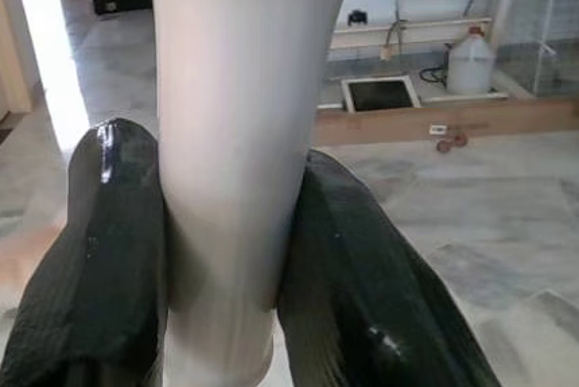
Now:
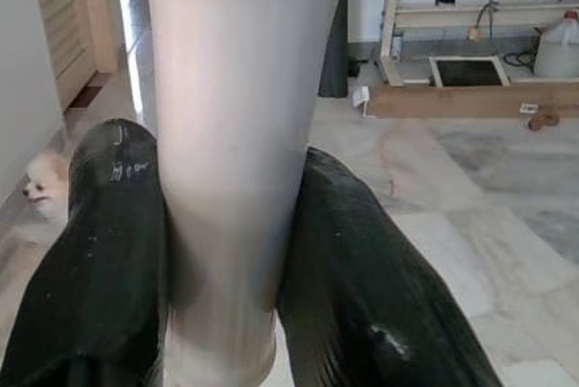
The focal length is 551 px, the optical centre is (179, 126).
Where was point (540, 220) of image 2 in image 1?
[442, 256]
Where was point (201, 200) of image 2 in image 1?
moved
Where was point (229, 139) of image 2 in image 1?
moved
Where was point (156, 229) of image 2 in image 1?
on the gripper
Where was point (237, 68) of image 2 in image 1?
moved
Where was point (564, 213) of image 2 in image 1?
[466, 246]
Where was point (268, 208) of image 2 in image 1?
on the gripper
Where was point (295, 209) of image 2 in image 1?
on the gripper
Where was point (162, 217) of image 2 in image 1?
on the gripper
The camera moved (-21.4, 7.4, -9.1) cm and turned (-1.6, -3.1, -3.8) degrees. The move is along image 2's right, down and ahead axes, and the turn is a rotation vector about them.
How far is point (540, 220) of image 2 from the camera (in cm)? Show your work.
In image 1: (442, 256)
Lens distortion: small
Without the rotation = (442, 256) rotated by (1.6, 3.1, 3.8) degrees = (469, 262)
Disparity in x = 469 - 540 = -71 px
Pixels from centre = 469 - 179 = 290 px
Depth = (focal length × move right - pixels from centre × move ahead) / disparity = (551 × (-21.4) - 290 × (-9.1)) / (-71) = (-11791.4 - (-2639)) / (-71) = -9152.4 / (-71) = 128.9 cm
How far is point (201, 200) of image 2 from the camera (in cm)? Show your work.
In image 1: it moved, so can't triangulate
Estimated depth ≈ 7.3 cm
